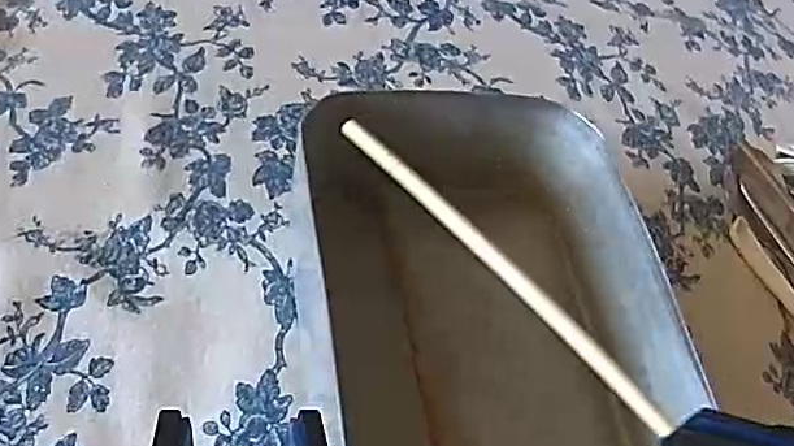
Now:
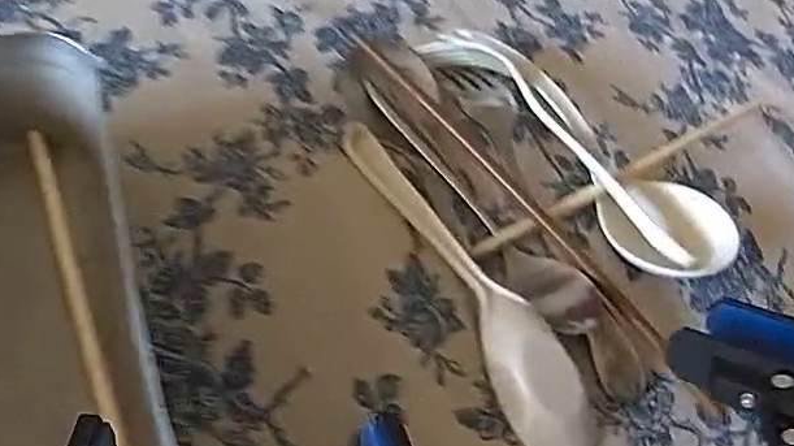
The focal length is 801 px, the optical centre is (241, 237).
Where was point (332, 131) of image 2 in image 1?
[718, 220]
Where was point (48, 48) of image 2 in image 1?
[553, 116]
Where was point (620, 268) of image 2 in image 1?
out of view
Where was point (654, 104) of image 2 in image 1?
out of view
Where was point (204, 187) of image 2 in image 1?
hidden
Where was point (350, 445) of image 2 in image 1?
out of view
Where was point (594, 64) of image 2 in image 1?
out of view
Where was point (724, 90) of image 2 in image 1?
out of view
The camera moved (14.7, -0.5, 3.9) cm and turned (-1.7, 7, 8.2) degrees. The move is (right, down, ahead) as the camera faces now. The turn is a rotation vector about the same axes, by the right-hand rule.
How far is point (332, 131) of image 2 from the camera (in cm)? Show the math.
Same point in image 1: (718, 220)
Lens distortion: too large to triangulate
Depth ≈ 32.5 cm
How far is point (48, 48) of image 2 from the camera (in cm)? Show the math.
Same point in image 1: (553, 116)
Lens distortion: too large to triangulate
Depth ≈ 27.1 cm
